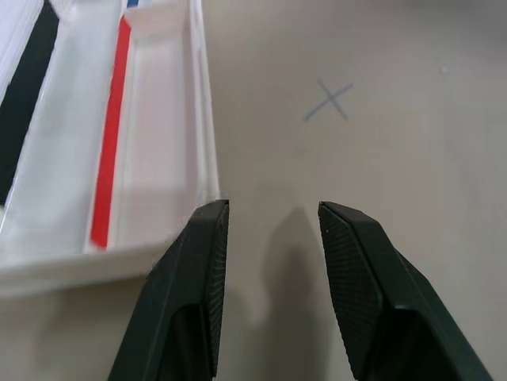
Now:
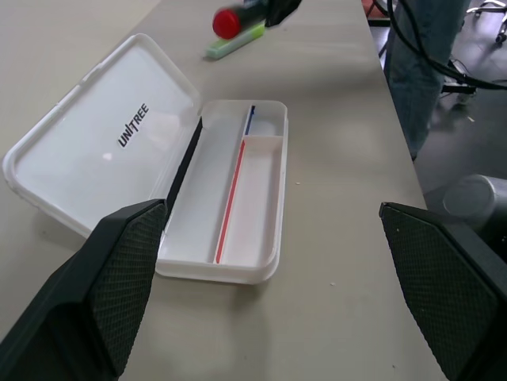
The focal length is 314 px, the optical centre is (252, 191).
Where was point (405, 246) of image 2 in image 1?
on the gripper
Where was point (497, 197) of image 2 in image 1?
out of view
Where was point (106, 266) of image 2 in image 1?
on the gripper
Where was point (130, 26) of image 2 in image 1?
out of view
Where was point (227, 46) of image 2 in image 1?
out of view
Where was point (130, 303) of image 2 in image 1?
on the gripper
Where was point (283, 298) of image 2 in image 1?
hidden
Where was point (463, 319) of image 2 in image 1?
on the gripper
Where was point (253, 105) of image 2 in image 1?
out of view
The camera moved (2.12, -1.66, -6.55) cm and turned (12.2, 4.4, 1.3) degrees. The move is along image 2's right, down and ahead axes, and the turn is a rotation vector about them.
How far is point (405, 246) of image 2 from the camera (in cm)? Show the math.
Same point in image 1: it moves with the camera, so can't triangulate
Depth ≈ 8.7 cm
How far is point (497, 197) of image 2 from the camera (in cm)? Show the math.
Same point in image 1: out of view, so can't triangulate
Depth ≈ 27.4 cm
